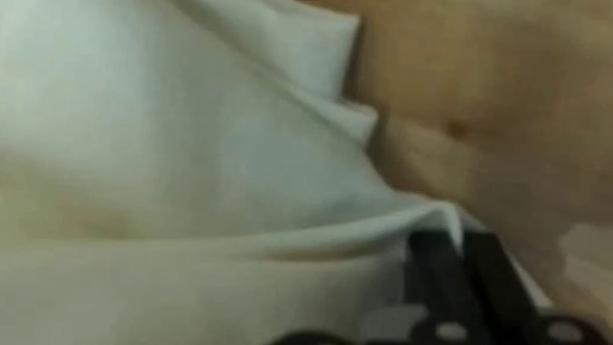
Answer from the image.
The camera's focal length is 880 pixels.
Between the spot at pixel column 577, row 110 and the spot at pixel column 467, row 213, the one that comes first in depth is the spot at pixel column 577, row 110.
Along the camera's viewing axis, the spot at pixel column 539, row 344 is 4.9 inches out.
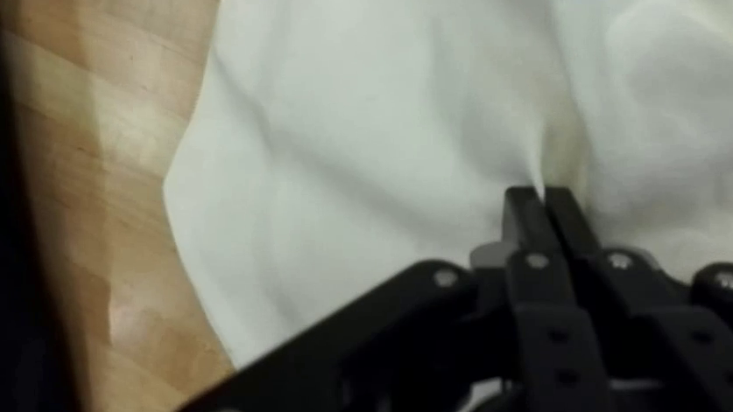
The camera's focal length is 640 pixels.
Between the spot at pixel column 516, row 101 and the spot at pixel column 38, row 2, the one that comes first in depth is the spot at pixel column 516, row 101.
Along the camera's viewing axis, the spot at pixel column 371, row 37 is 7.9 inches out.
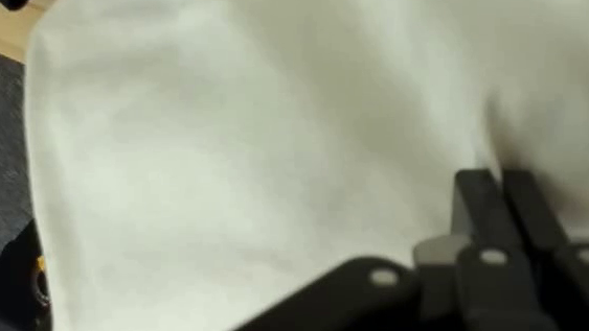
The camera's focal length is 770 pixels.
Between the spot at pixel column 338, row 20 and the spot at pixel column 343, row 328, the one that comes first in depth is the spot at pixel column 343, row 328.
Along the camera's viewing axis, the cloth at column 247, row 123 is 7.5 inches out.
